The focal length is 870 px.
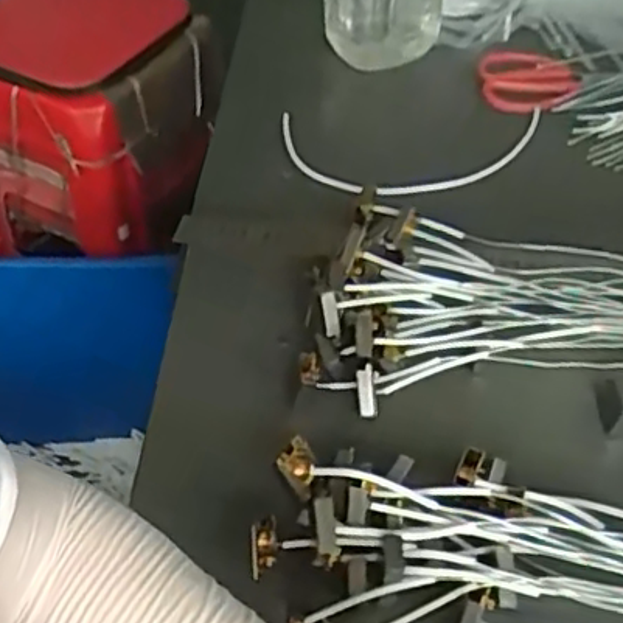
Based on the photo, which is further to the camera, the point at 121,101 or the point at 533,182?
the point at 121,101

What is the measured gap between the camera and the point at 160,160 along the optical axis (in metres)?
1.259

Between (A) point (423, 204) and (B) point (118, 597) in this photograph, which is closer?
(B) point (118, 597)

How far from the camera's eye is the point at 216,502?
0.578m

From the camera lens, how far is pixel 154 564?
1.188 feet

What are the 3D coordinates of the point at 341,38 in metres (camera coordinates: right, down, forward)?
(0.030, -0.293, 0.968)

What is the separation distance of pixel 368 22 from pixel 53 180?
0.503 m

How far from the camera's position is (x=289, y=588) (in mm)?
517

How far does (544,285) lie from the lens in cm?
68.3

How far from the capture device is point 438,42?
1012 mm

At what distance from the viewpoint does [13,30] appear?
1.725 meters

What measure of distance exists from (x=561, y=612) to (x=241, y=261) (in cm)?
36.4

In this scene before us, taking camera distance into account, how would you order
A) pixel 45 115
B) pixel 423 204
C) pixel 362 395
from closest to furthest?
pixel 362 395
pixel 423 204
pixel 45 115

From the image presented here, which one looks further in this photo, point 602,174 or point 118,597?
point 602,174

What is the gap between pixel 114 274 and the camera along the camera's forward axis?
3.035 feet

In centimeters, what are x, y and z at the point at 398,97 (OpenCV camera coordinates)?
(9.2, -22.7, 95.8)

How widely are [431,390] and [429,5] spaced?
50.8 cm

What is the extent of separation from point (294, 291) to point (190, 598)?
36.7 cm

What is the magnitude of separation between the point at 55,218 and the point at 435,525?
35.90 inches

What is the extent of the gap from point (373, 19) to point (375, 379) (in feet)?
1.577

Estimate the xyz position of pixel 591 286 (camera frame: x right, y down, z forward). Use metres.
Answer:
(0.216, -0.017, 0.687)

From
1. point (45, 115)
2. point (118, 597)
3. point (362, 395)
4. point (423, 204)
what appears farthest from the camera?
point (45, 115)

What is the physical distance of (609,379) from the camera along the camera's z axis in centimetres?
62.3
